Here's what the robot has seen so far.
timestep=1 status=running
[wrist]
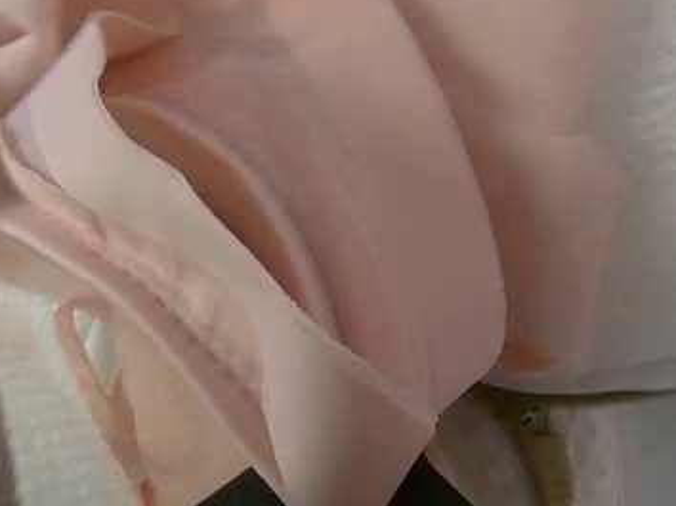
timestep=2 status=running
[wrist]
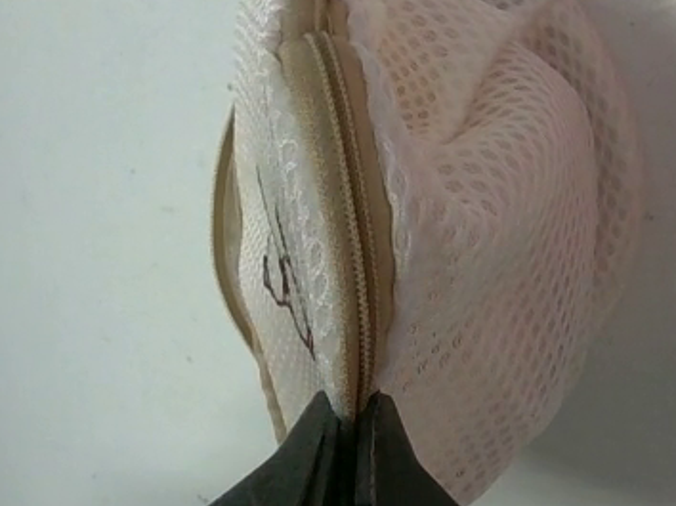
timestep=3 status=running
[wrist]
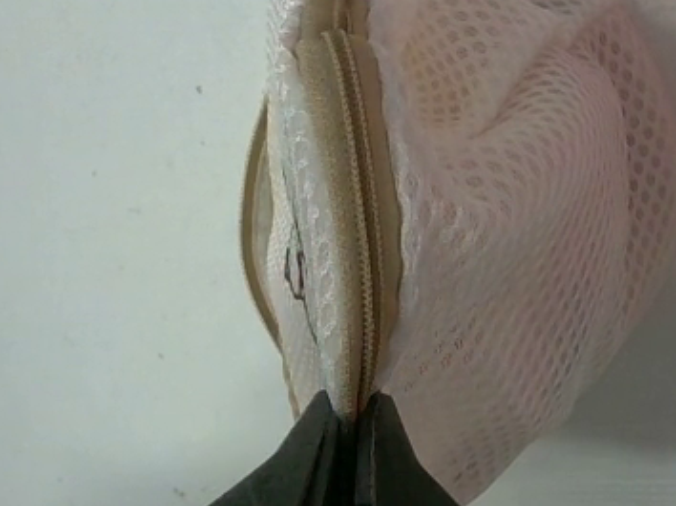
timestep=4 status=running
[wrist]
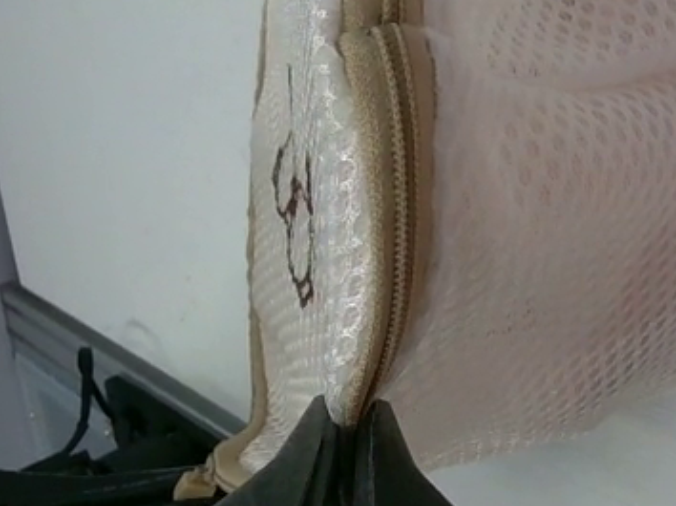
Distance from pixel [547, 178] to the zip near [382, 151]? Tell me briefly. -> Straight-line distance, the zip near [382, 151] to pixel [547, 178]: 3.9 cm.
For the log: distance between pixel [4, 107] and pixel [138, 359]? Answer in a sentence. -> The distance from pixel [4, 107] to pixel [138, 359] is 22.3 cm.
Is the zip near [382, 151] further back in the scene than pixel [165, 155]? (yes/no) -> no
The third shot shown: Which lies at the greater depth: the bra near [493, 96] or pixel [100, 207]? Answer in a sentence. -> Of the two, the bra near [493, 96] and pixel [100, 207], the farther is pixel [100, 207].
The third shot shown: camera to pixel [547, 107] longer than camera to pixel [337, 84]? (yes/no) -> yes
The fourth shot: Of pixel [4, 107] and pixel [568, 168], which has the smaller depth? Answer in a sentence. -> Between pixel [4, 107] and pixel [568, 168], the lens is nearest to pixel [568, 168].
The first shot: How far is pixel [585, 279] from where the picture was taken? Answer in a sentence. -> The depth of pixel [585, 279] is 13.6 cm.
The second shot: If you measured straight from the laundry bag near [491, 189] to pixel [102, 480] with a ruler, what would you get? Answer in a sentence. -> Going straight from the laundry bag near [491, 189] to pixel [102, 480] covers 42.4 cm.
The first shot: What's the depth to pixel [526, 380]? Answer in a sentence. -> The picture puts pixel [526, 380] at a depth of 14.7 cm.
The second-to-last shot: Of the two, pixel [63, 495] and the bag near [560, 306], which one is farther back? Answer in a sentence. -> Of pixel [63, 495] and the bag near [560, 306], the more distant from the viewpoint is pixel [63, 495].
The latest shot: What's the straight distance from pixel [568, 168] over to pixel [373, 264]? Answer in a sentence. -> As the crow flies, pixel [568, 168] to pixel [373, 264] is 5.0 cm.
